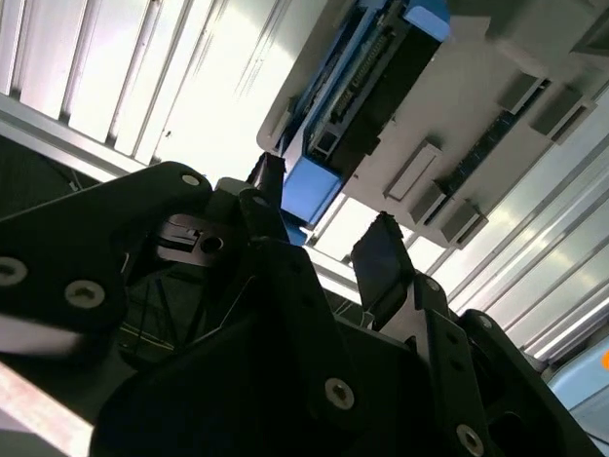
Q1. The spot at (248, 68) vs the spot at (156, 259): is the first one nearer the camera? Yes or no?
A1. no

Q2. Check: the spot at (342, 339) nearer than 1.3 in to camera? Yes or no?
A2. no

Q3. Next, the distance between the spot at (568, 26) and the spot at (248, 68). No need to be exact. Tell me briefly.
A3. Looks like 8 in.

Q4. How far from the camera would you say the spot at (472, 81) is? No need to be exact. Tell me briefly.
A4. It's 11 in away.

Q5. Between the spot at (598, 137) and the spot at (568, 26), which is at greater depth? Tell me briefly.
A5. The spot at (598, 137), it's more distant.

Q6. What's the range from the camera to the spot at (407, 258)? No need to be exact. Tell me briefly.
A6. Around 5 in.

